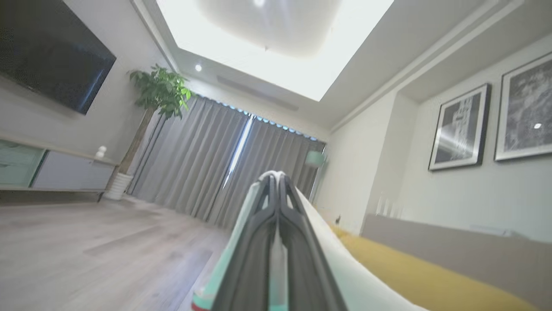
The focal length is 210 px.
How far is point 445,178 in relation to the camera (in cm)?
151.0

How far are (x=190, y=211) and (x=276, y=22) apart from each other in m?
2.920

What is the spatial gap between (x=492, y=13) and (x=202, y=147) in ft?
11.915

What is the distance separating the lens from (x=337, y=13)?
5.758ft

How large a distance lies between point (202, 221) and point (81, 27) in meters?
2.692

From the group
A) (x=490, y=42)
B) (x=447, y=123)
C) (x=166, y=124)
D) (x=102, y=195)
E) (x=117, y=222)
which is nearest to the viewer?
(x=490, y=42)

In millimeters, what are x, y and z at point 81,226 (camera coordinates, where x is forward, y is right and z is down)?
(1597, -1532, 480)

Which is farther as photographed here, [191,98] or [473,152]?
[191,98]

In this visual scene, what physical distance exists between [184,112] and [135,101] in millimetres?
869

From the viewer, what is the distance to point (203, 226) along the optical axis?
9.931 ft

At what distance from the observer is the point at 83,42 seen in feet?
5.790

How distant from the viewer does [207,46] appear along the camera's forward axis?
2732 millimetres

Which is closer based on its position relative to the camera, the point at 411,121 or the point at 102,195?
the point at 411,121

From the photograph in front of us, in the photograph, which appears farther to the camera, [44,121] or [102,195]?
[102,195]

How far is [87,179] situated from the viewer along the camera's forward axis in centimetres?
204.0

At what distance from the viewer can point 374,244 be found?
1.273 metres

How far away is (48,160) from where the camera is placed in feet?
5.101

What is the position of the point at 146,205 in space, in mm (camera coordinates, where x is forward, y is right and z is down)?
(3035, -1885, 587)

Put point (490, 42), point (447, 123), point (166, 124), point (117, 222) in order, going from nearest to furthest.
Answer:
point (490, 42) → point (447, 123) → point (117, 222) → point (166, 124)

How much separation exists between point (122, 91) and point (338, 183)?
116.13 inches

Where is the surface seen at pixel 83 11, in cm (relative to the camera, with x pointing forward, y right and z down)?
(173.4, -170.1, -136.4)

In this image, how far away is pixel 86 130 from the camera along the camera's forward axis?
88.13 inches

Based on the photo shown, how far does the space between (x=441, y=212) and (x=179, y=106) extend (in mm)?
3241
